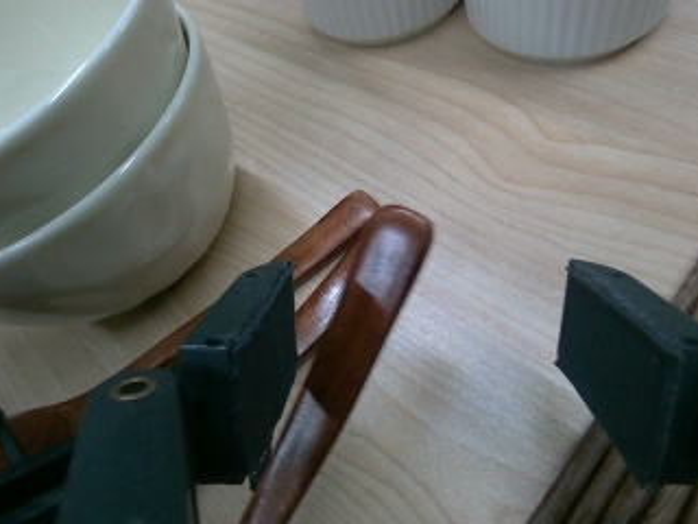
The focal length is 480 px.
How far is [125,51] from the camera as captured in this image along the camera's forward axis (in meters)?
0.111

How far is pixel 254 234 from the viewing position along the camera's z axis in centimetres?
18.4

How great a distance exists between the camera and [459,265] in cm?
15.3

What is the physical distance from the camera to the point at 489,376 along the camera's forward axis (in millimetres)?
132

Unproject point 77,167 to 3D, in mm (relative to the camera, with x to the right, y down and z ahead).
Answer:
(-60, -21, 111)

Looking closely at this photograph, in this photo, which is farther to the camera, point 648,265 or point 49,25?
point 49,25

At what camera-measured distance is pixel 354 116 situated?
0.203 meters

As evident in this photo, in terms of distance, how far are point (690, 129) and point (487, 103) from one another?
73mm

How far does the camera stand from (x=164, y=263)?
15.3 cm

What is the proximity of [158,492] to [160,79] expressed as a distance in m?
0.105

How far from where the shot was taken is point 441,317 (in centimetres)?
14.6

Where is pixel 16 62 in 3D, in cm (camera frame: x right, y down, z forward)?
(-11.7, -7.1, 17.8)

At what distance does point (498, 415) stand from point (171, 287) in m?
0.124

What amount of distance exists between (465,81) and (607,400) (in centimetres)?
15.4

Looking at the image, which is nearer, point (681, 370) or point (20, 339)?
point (681, 370)

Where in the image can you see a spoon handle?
(365, 295)

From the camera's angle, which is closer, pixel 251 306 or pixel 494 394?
pixel 251 306

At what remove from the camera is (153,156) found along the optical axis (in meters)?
0.123
